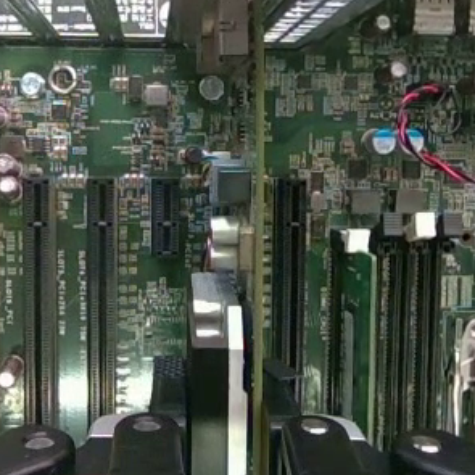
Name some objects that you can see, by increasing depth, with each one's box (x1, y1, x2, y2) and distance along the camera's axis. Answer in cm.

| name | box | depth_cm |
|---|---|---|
| black PCIe slot | [23, 179, 58, 425] | 20.7 |
| black PCIe slot | [150, 179, 180, 258] | 20.9 |
| black PCIe slot | [85, 179, 118, 422] | 20.9 |
| black PCIe slot | [271, 179, 308, 375] | 21.0 |

